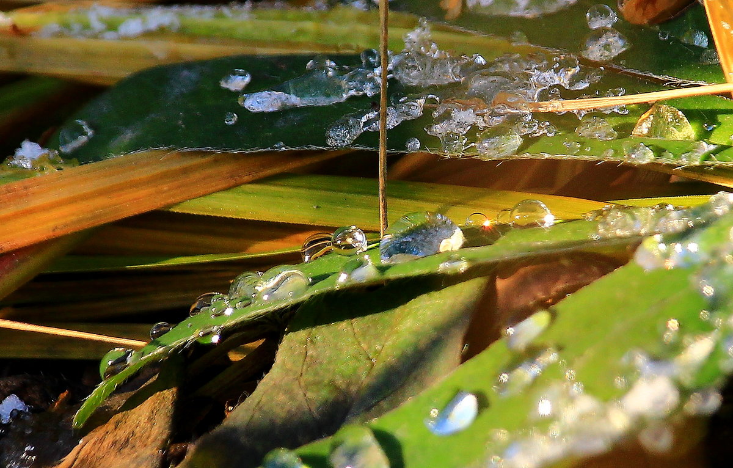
[request] the blade of grass @ 361,201, width
[m] Answer in JSON.
[reply] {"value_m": 0.003}
[request] Let me know the depth of the transparent water bead @ 419,237. [m] Answer in JSON.
[reply] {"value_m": 0.043}
[request] what is distance between the blade of grass @ 361,201 and the transparent water bead @ 419,237
[m] Answer in JSON.
[reply] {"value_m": 0.010}
